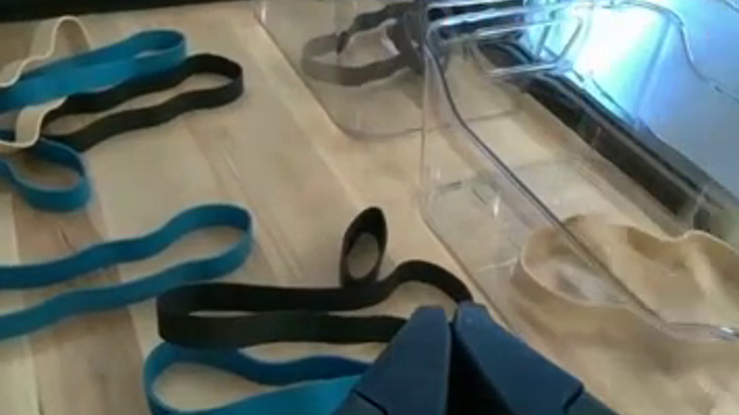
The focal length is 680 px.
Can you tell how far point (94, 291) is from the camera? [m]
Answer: About 0.315m
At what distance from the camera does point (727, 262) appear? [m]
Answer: About 0.364m
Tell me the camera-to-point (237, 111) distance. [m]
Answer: About 0.464m
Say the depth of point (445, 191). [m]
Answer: About 0.413m
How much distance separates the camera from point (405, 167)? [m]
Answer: About 0.431m
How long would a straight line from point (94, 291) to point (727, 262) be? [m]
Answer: About 0.329m
